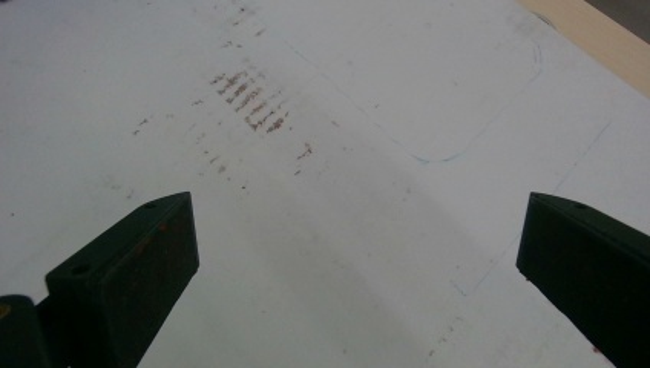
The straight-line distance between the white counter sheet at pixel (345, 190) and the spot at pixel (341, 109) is 2.8 in.
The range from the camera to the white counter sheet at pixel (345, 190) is 10.0 in.
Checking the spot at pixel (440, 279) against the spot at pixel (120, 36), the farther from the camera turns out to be the spot at pixel (120, 36).
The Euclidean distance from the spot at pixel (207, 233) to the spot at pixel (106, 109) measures 5.3 in.
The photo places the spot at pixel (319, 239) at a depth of 9.5 in.
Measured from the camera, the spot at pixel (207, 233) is 9.4 in away.
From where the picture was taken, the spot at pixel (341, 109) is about 10.9 in away.
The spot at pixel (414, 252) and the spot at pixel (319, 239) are 2.7 in apart.
